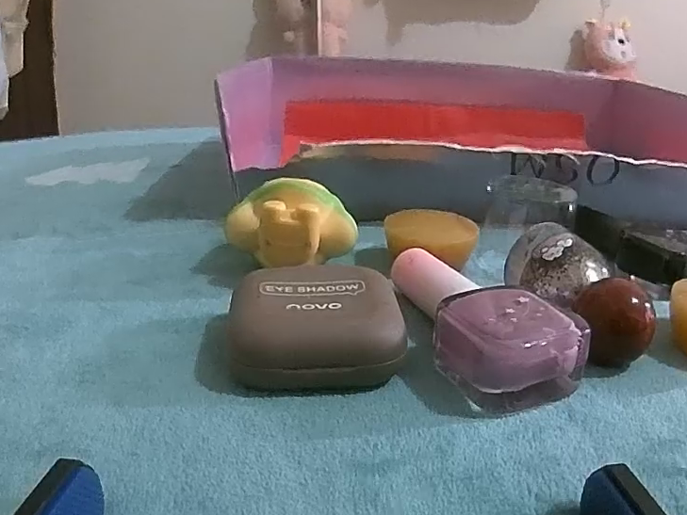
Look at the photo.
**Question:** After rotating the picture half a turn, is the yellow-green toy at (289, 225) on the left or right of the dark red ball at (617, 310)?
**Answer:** Right

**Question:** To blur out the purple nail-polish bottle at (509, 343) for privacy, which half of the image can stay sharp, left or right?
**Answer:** Left

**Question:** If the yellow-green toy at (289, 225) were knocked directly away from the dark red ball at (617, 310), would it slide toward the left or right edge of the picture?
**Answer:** Left

